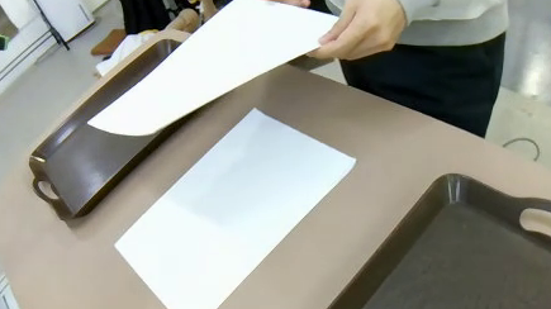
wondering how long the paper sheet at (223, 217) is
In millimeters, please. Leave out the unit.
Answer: 295
